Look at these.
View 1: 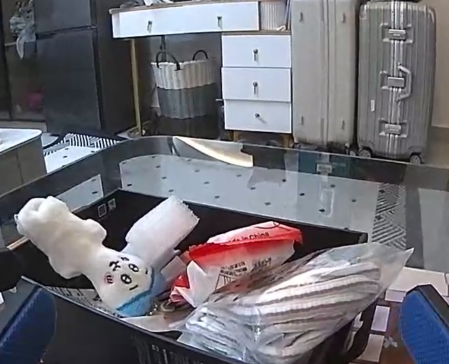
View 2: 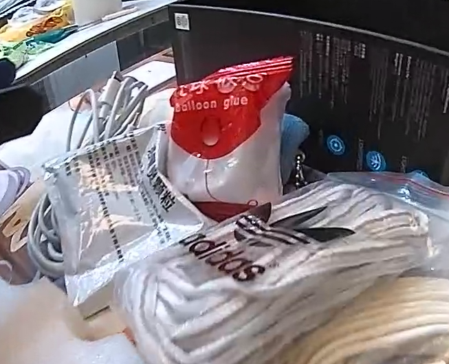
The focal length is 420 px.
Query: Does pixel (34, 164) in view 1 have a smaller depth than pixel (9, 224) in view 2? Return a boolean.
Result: false
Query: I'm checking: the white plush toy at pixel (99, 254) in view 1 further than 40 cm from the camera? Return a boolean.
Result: false
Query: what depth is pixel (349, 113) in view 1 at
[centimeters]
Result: 183.6
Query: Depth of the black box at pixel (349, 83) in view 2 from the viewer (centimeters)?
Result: 16.4
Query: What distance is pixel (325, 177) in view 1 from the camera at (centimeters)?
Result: 55.3
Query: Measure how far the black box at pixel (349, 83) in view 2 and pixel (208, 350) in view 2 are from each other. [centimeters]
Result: 11.9
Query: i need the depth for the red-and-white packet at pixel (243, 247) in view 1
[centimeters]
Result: 19.8
